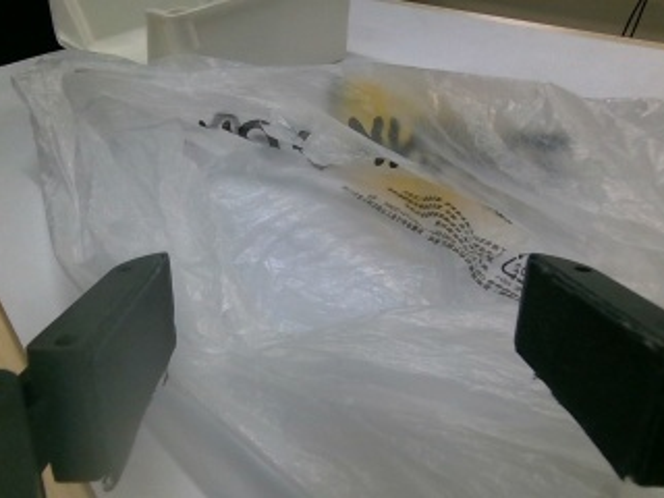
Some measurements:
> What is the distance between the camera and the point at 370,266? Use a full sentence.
The distance between the lens and the point at 370,266 is 217 millimetres.
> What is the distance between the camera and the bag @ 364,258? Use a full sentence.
The distance between the lens and the bag @ 364,258 is 221 millimetres.
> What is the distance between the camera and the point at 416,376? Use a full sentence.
The distance between the lens and the point at 416,376 is 175 millimetres.
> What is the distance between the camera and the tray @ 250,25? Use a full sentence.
The distance between the lens and the tray @ 250,25 is 330 millimetres.
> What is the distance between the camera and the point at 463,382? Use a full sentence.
The distance between the lens and the point at 463,382 is 173 millimetres.
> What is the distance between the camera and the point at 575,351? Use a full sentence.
The distance between the lens and the point at 575,351 is 83 millimetres.
